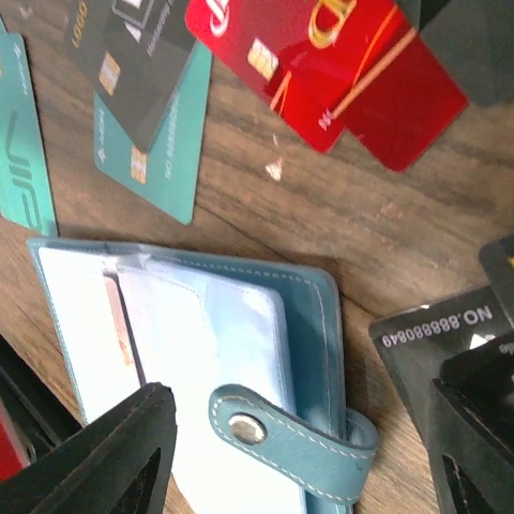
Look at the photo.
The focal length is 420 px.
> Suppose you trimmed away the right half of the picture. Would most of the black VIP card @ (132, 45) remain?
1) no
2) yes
2
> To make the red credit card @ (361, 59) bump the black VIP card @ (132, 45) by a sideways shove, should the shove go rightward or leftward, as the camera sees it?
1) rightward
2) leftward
2
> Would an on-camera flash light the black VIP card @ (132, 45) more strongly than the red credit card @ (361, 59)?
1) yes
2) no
2
